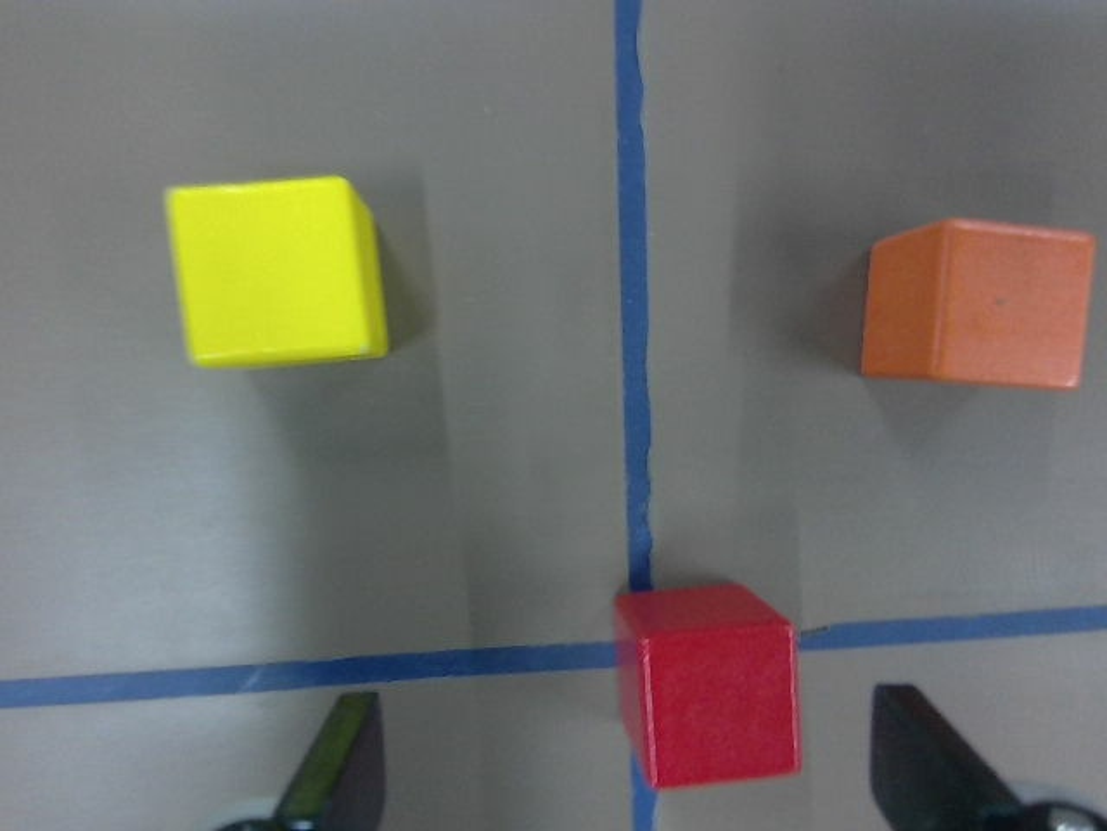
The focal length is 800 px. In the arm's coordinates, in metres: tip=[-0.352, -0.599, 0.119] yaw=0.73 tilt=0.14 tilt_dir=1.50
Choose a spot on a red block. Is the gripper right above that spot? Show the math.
Red block: pixel (710, 693)
Going straight down, the gripper lands at: (560, 577)
Gap right in the picture: about 0.040 m
Gap up in the picture: about -0.027 m
Picture right, in the arm's axes = (cos(yaw), sin(yaw)) = (cos(0.73), sin(0.73)) = (0.745, 0.667)
Picture up, in the arm's axes = (-sin(yaw), cos(yaw)) = (-0.667, 0.745)
Move = gap right * picture right + gap up * picture up = 0.040 * (0.745, 0.667) + (-0.027) * (-0.667, 0.745) = (0.048, 0.007) m
Goal = tip + move = (-0.352, -0.599) + (0.048, 0.007) = (-0.304, -0.592) m
Length of the move = sqrt(0.048^2 + 0.007^2) = 0.049 m
Lined up (within 0.02 m)? 0.049 >= 0.02, so no
